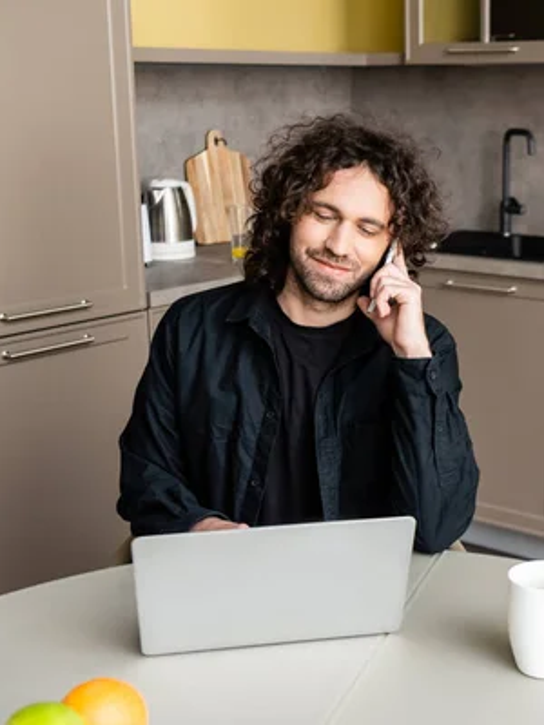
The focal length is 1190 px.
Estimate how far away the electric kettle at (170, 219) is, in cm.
339.8
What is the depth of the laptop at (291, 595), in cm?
128.1
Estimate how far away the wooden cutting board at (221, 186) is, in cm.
372.3
